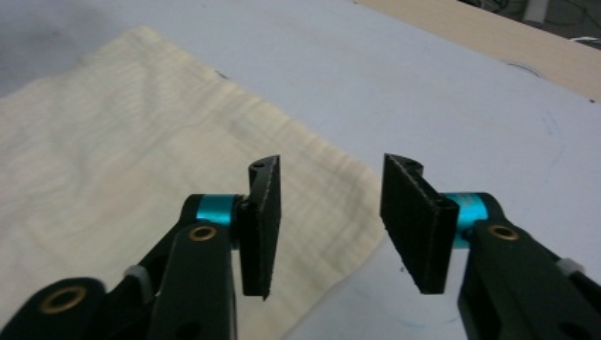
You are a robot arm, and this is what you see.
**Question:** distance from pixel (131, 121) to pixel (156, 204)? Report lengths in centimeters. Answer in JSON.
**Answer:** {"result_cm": 7.9}

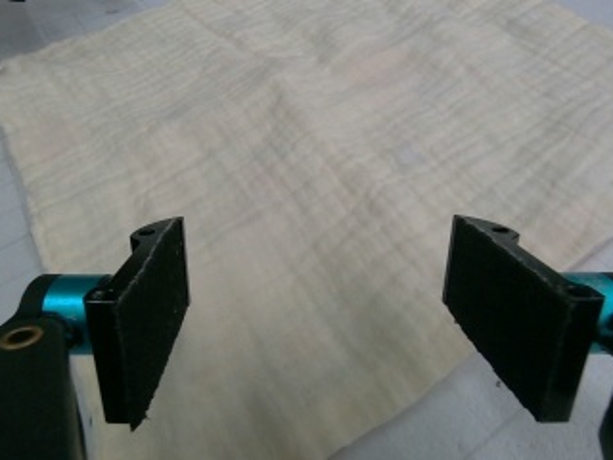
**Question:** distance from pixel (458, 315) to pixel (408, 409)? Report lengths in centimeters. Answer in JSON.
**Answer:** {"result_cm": 3.8}

